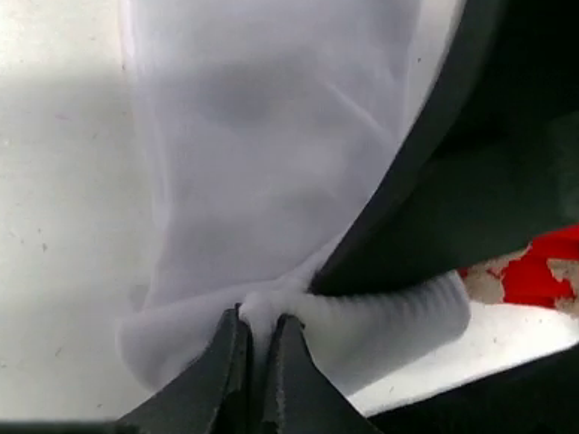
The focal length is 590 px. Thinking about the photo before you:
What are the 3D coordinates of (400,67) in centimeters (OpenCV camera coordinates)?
(3.3, -4.4, 17.8)

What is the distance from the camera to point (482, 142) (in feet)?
0.342

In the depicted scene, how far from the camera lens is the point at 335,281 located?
0.152 m

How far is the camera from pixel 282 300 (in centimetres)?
14.9

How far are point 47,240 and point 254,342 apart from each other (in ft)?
0.197

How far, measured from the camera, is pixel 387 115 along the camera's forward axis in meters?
0.176

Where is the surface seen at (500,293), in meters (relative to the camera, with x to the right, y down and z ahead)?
(0.072, 0.026, 0.198)

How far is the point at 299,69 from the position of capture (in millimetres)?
163

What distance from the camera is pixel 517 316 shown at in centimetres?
22.5

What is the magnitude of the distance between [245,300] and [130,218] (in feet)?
0.120

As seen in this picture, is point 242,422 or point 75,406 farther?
point 75,406

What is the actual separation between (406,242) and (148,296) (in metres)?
0.070

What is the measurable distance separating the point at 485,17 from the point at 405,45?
93 mm

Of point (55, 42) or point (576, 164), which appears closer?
point (576, 164)

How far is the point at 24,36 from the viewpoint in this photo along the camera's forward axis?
0.438ft

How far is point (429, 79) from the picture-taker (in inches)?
7.25

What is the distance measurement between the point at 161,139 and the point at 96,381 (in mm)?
67

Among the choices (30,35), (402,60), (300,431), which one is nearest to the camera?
(300,431)

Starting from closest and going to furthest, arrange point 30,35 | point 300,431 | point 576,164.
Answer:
1. point 300,431
2. point 576,164
3. point 30,35

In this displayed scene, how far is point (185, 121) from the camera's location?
0.153 metres

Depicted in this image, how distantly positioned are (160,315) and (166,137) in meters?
0.047

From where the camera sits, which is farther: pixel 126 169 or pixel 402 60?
pixel 402 60

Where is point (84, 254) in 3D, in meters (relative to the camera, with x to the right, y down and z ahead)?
(-0.052, 0.010, 0.148)
